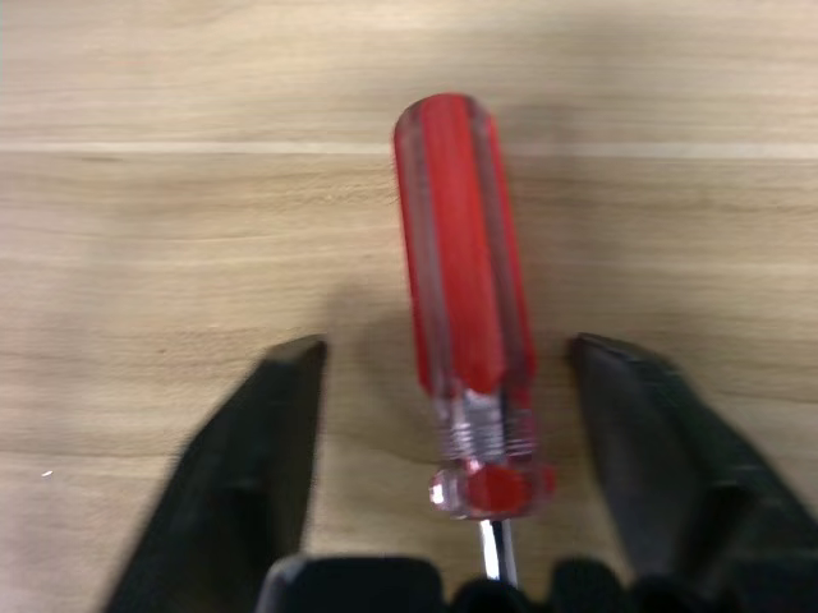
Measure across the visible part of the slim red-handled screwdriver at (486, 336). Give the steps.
True size ~ 2.3 cm
Opposite edges: (415, 347), (531, 330)
Size in pixels = sqrt((531 - 415)**2 + (347 - 330)**2) = 117 px
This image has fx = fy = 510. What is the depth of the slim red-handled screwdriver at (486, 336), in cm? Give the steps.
Depth = focal length * true size / size in pixels = 510 * 2.3 / 117 = 10.0 cm
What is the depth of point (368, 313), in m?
0.117
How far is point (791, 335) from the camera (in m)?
0.107
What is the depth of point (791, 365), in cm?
10.5
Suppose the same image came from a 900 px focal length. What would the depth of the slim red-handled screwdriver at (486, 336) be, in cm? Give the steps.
Depth = focal length * true size / size in pixels = 900 * 2.3 / 117 = 17.7 cm
